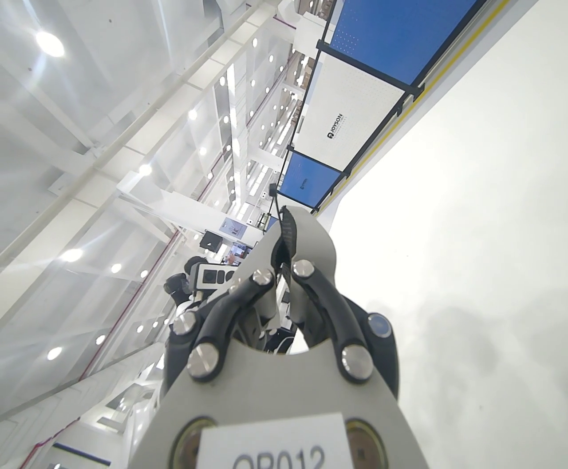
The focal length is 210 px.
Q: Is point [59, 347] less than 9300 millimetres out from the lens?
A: Yep.
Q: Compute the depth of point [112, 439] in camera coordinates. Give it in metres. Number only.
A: 4.361
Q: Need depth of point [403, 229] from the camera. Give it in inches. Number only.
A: 12.2
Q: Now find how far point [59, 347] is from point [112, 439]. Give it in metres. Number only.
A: 2.504
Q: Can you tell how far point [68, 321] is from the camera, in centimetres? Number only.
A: 393.6
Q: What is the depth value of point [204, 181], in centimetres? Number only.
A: 614.9
